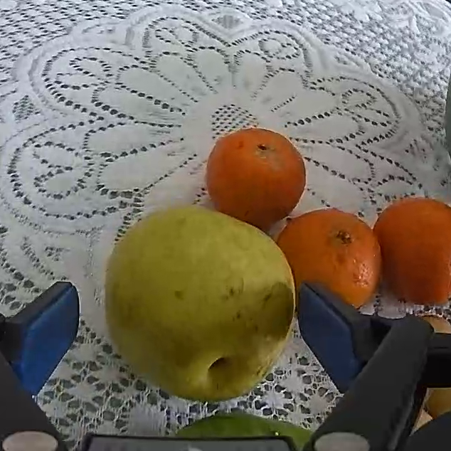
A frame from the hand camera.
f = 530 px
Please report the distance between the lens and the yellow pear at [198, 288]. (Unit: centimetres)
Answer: 14.5 centimetres
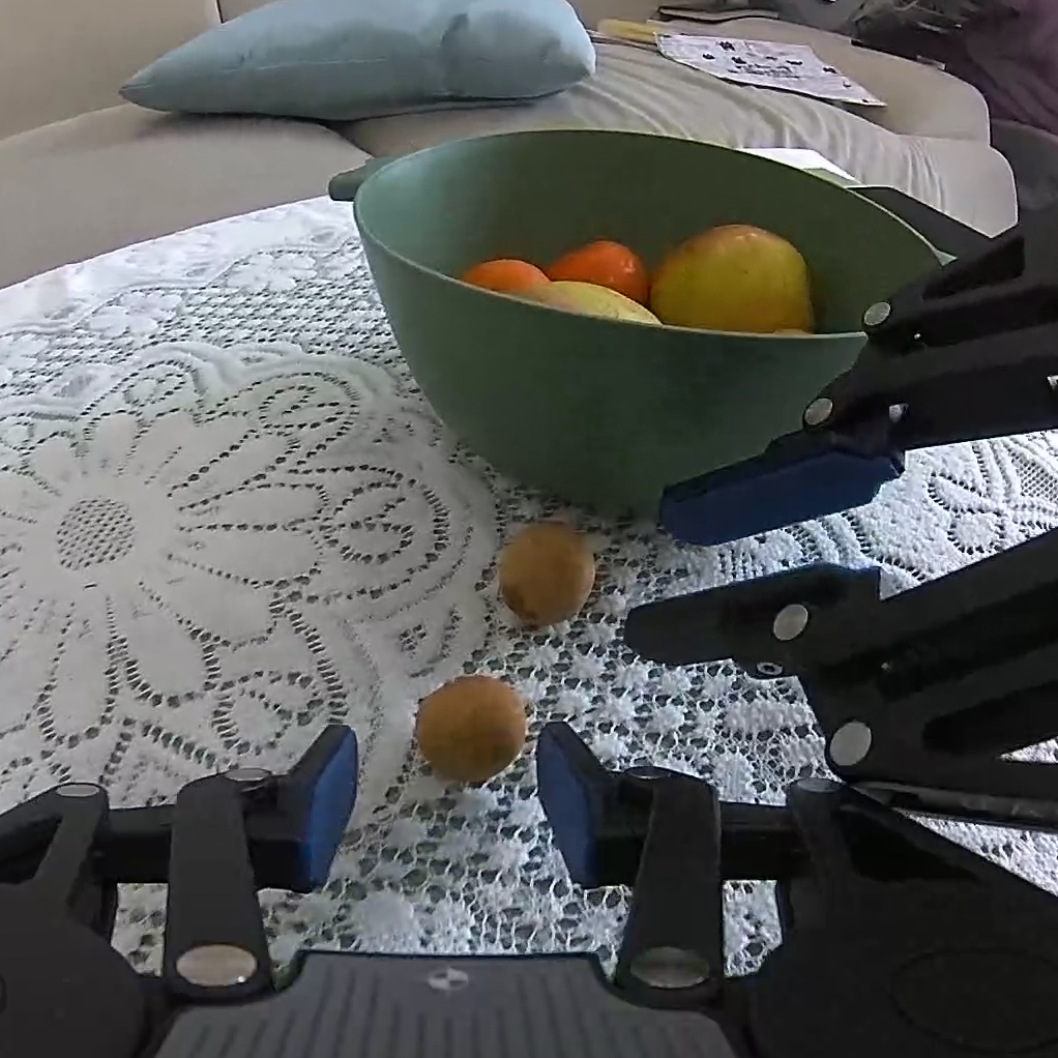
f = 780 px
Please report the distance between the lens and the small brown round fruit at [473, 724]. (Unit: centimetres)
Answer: 16.2 centimetres
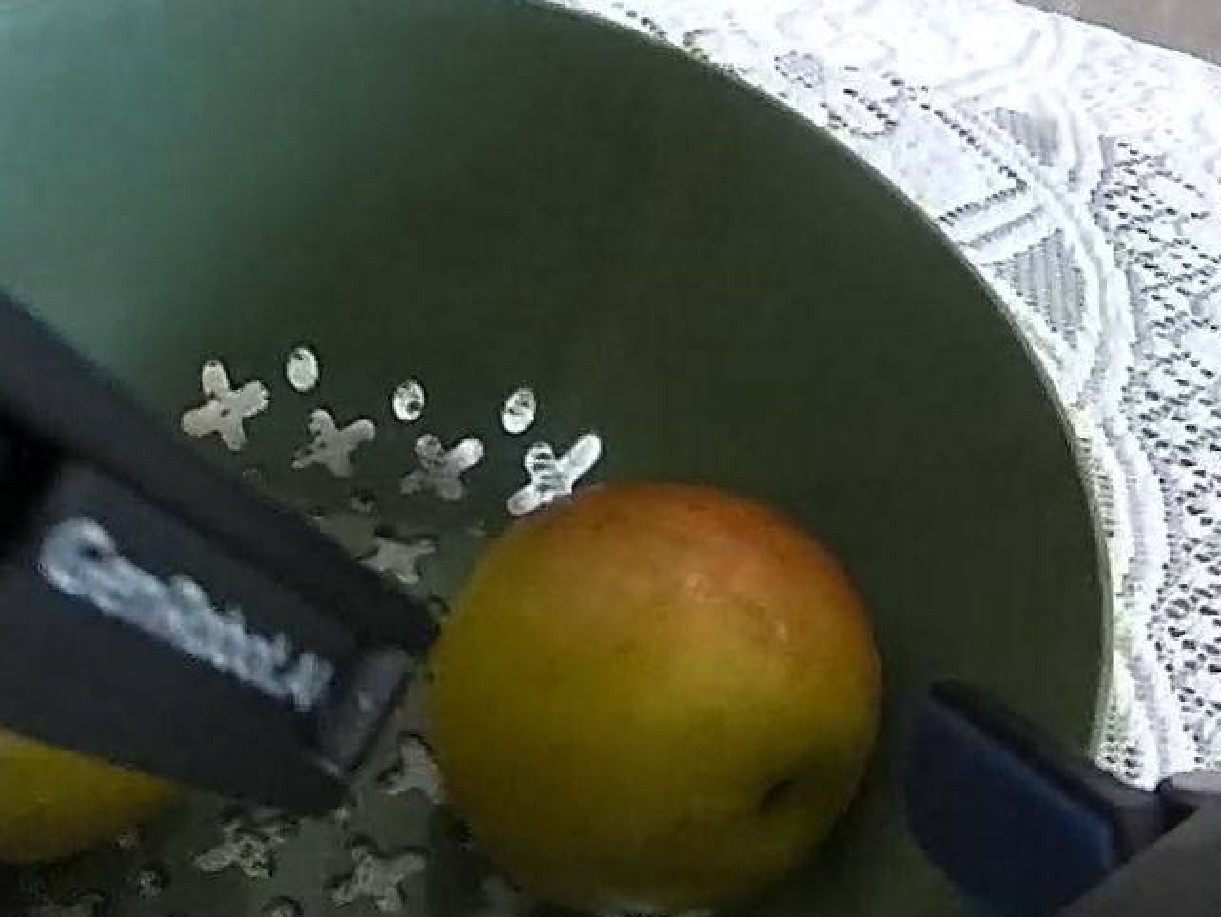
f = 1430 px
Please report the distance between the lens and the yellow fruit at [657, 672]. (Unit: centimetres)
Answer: 17.2 centimetres
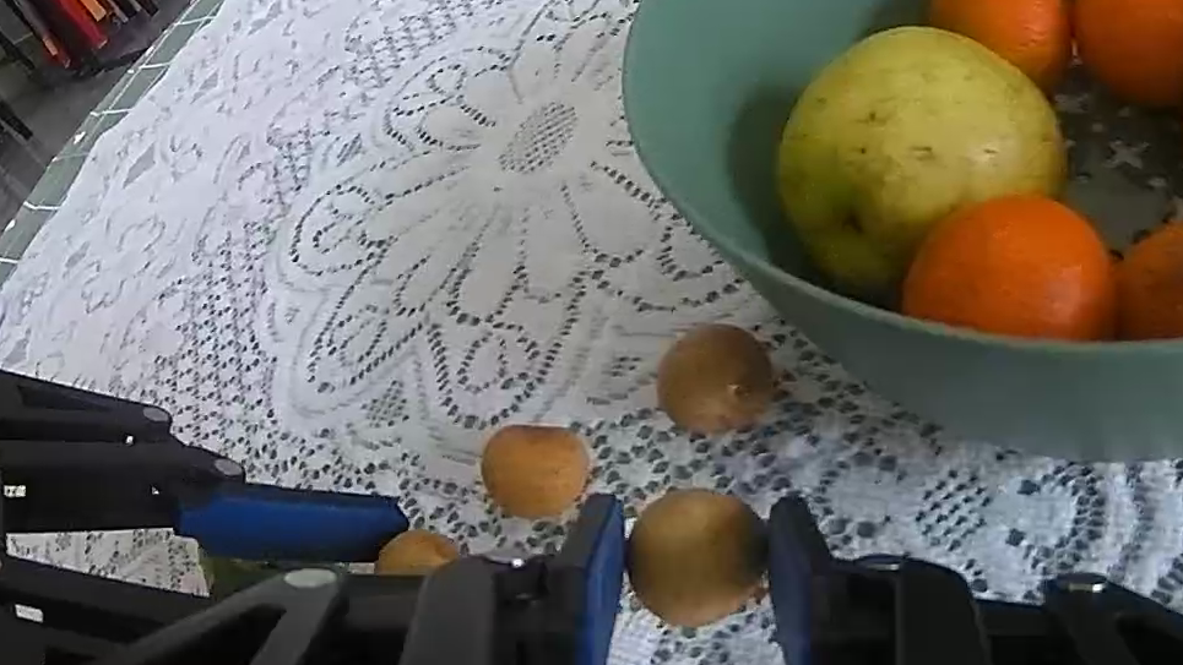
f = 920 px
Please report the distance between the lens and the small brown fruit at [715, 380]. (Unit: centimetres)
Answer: 20.7 centimetres
